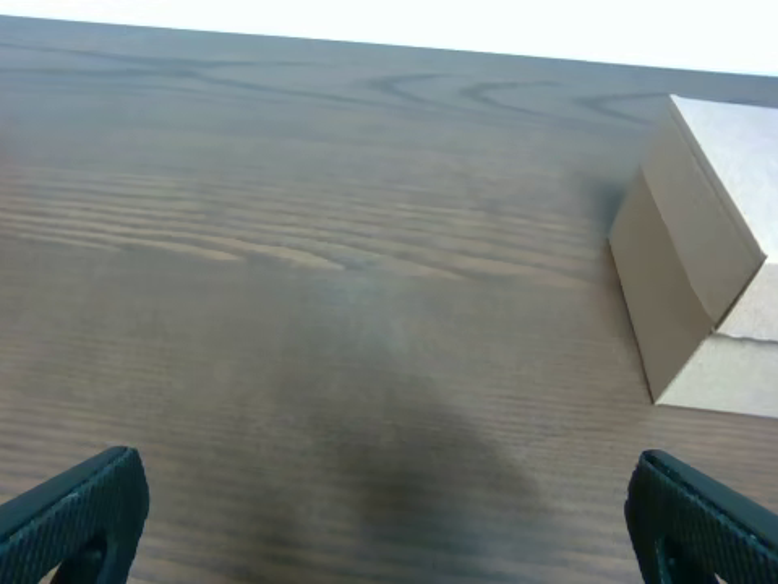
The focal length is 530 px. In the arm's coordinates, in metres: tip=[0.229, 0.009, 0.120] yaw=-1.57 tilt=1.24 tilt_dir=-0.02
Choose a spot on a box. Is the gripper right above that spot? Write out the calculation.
Box: pixel (756, 229)
Going straight down, the gripper lands: below the picture
Gap right in the picture ≈ 0.147 m
Gap up in the picture ≈ 0.117 m
Picture right, in the arm's axes = (cos(yaw), sin(yaw)) = (cos(-1.57), sin(-1.57)) = (0.001, -1.000)
Picture up, in the arm's axes = (-sin(yaw), cos(yaw)) = (1.000, 0.001)
Move = gap right × picture right + gap up × picture up = 0.147 × (0.001, -1.000) + 0.117 × (1.000, 0.001) = (0.117, -0.147) m
Target = tip + move = (0.229, 0.009) + (0.117, -0.147) = (0.346, -0.138) m
Length of the move = √(0.117² + (-0.147)²) = 0.188 m
Lined up (within 0.02 m)? 0.188 ≥ 0.02, so no
